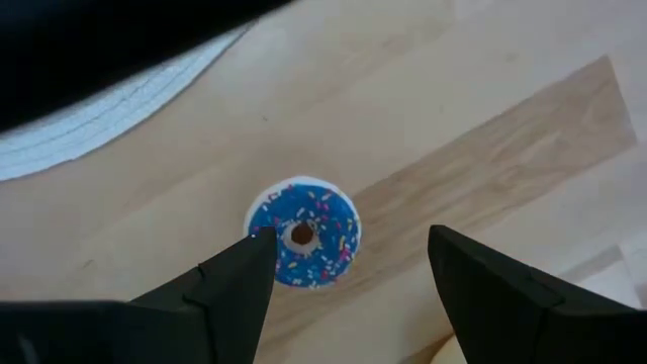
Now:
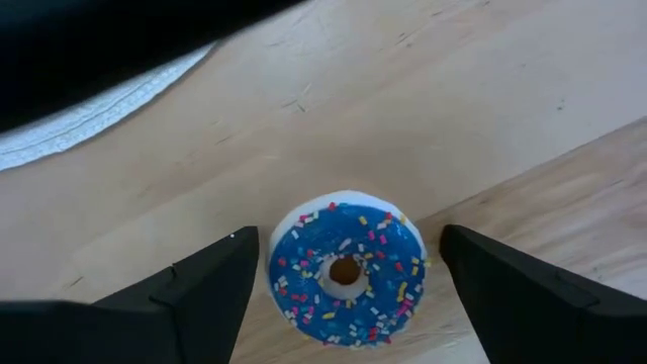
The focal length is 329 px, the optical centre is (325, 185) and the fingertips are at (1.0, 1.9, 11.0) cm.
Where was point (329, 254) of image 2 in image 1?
[289, 220]
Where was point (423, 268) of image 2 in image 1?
[356, 226]
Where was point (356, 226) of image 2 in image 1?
[307, 199]
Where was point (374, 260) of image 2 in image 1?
[321, 222]
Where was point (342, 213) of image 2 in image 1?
[297, 191]
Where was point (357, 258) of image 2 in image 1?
[310, 223]
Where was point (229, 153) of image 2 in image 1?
[212, 152]
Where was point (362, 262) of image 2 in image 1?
[314, 226]
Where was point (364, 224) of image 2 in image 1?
[312, 197]
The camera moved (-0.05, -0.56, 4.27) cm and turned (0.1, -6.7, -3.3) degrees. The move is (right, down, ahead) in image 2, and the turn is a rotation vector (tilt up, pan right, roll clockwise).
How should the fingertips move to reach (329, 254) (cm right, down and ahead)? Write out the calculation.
Match in image 1: (289, 220)
Lens distortion: small
With the camera's turn undone = (289, 220) rotated by (-0.1, 6.7, 3.3) degrees = (326, 219)
Disparity in y = 219 - 254 = -35 px
Pixels from centre = 219 - 185 = 34 px
Depth = (focal length × move down - pixels from centre × move ahead) / disparity = (329 × (-0.56) - 34 × 4.27) / (-35) = (-184.24 - 145.18) / (-35) = -329.42 / (-35) = 9.4 cm
Right of the camera = (x - centre x) × depth / focal length = (329 - 325) × 9.4 / 329 = 0.1 cm
Down from the camera = (y - centre y) × depth / focal length = (254 - 185) × 9.4 / 329 = 2.0 cm
Offset = (right, down, depth) - fingertips = (0.1, 2.0, 9.4) - (1.0, 1.9, 11.0) = (-0.9, 0.1, -1.6) cm
Is that point where the fingertips would close? yes
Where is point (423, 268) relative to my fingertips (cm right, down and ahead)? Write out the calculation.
Match in image 1: (356, 226)
Lens distortion: small
With the camera's turn undone = (356, 226) rotated by (-0.1, 6.7, 3.3) degrees = (393, 230)
Disparity in y = 230 - 268 = -38 px
Pixels from centre = 230 - 185 = 45 px
Depth = (focal length × move down - pixels from centre × move ahead) / disparity = (329 × (-0.56) - 45 × 4.27) / (-38) = (-184.24 - 192.15) / (-38) = -376.39 / (-38) = 9.9 cm
Right of the camera = (x - centre x) × depth / focal length = (423 - 325) × 9.9 / 329 = 2.9 cm
Down from the camera = (y - centre y) × depth / focal length = (268 - 185) × 9.9 / 329 = 2.5 cm
Offset = (right, down, depth) - fingertips = (2.9, 2.5, 9.9) - (1.0, 1.9, 11.0) = (1.9, 0.6, -1.1) cm
Is that point where the fingertips would close? yes
